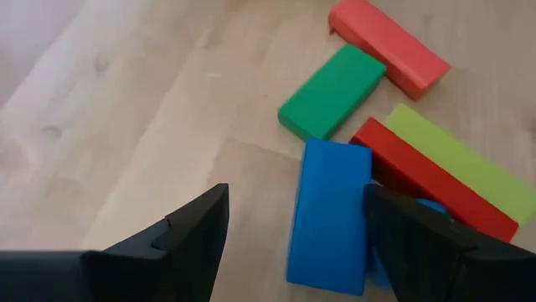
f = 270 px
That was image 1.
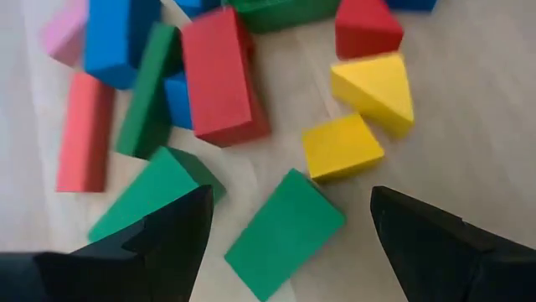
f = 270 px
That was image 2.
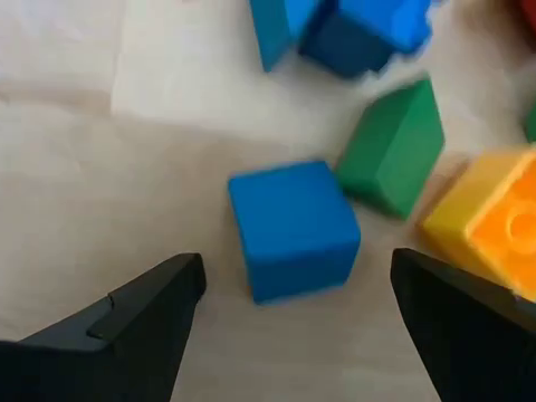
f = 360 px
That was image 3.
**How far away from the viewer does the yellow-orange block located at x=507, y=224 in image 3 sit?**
10 centimeters

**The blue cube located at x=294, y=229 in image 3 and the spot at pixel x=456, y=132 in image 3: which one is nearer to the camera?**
The blue cube located at x=294, y=229 in image 3

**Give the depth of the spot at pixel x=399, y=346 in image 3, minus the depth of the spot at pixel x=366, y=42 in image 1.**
-4 centimeters

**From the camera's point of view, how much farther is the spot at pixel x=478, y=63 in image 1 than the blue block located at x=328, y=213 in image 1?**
5 centimeters

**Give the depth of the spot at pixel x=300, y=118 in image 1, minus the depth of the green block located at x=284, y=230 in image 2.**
3 centimeters

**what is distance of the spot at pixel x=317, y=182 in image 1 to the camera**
12 centimeters

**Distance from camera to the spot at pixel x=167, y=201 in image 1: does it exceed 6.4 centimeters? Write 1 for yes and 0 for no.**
1

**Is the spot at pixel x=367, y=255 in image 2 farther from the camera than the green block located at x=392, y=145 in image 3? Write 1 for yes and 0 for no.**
1

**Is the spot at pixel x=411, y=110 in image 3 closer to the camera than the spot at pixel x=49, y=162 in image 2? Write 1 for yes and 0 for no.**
1

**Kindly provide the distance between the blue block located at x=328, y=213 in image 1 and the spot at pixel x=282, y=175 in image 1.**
4 centimeters

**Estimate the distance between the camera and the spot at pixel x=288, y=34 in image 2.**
15 centimeters

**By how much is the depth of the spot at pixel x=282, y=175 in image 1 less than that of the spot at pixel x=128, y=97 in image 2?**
3 centimeters

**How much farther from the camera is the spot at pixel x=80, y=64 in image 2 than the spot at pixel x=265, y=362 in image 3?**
8 centimeters

